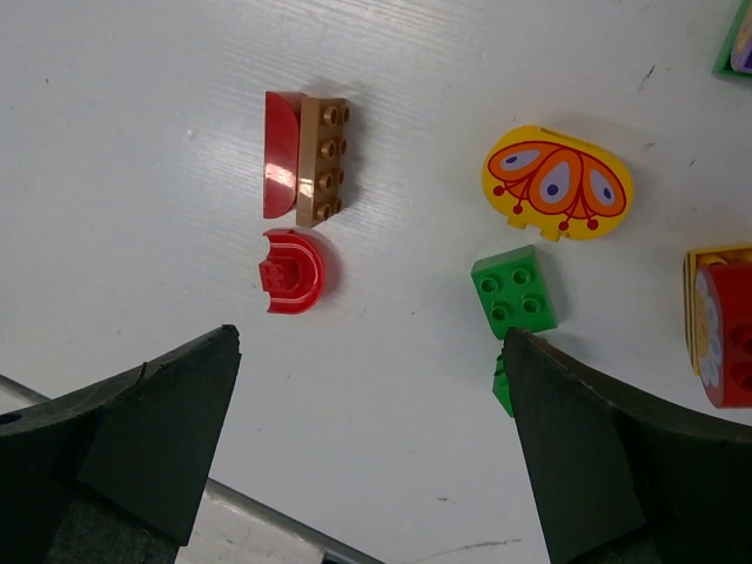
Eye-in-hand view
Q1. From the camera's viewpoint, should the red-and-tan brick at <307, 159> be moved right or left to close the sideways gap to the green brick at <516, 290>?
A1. right

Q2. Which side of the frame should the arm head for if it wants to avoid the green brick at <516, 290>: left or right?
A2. left

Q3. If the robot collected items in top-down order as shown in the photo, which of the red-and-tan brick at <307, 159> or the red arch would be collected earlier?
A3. the red-and-tan brick

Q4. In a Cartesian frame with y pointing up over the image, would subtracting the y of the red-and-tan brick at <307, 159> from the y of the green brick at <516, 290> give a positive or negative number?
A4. negative

